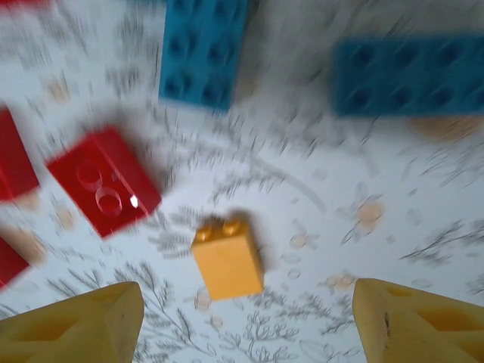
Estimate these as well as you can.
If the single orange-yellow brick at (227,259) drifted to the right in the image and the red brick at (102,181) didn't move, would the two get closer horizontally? no
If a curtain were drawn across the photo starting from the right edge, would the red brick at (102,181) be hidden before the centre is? no
